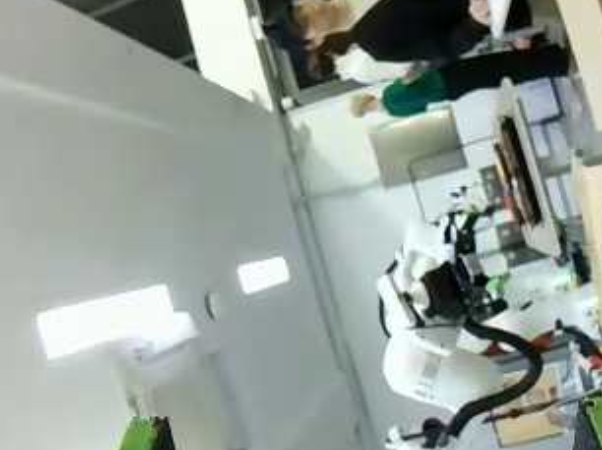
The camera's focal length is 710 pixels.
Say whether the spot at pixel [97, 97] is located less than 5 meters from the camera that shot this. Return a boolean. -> true
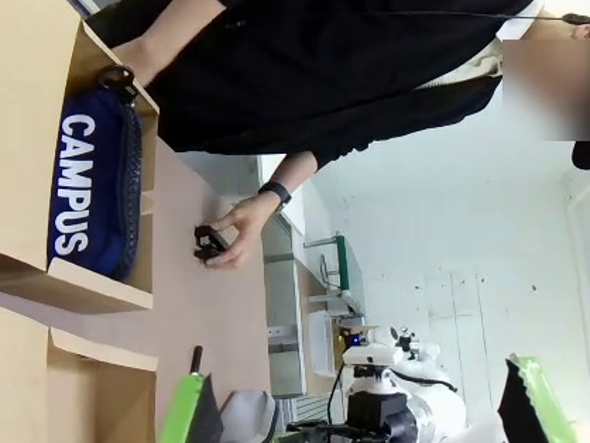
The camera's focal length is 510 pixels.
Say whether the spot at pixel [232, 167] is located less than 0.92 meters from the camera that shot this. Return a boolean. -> false
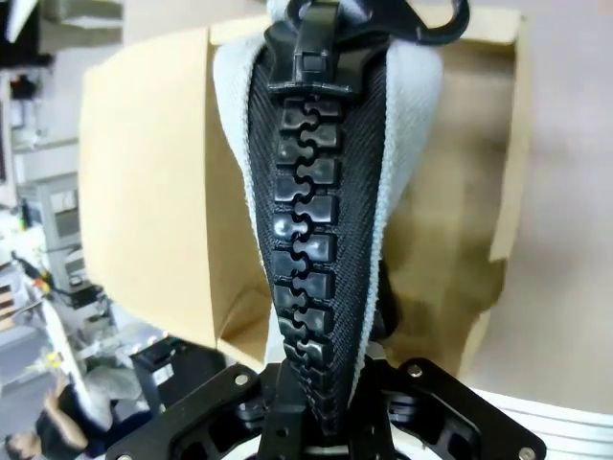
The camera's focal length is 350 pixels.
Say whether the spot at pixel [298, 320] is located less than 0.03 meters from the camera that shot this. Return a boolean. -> false
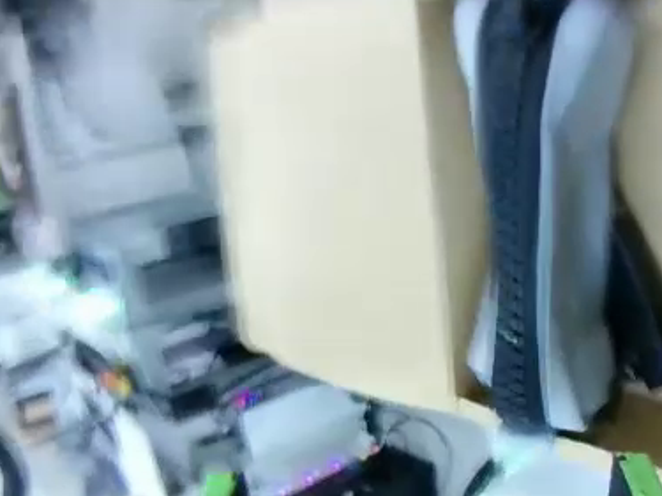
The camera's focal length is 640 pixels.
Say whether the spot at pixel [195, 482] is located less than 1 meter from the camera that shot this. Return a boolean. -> false
